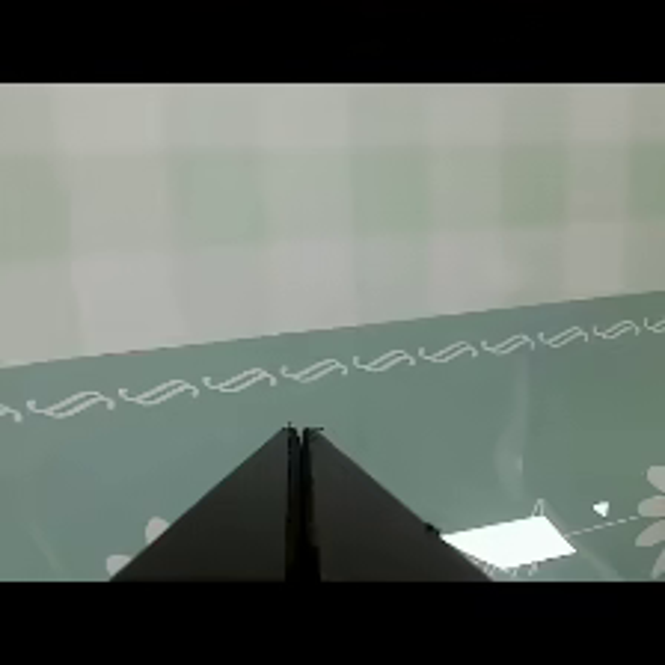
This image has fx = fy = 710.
How much distance separates the camera from the spot at pixel x=84, y=316? Answer in millimetres. Roughly is fine. Answer in JSON.

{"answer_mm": 275}

How much distance separates the camera from the spot at pixel x=57, y=491? Answer in millimetres. Roughly is fine. Answer in JSON.

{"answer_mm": 284}

How much distance separates the camera from the spot at pixel x=586, y=402? Answer in millimetres. Roughly is fine. Answer in JSON.

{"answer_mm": 382}

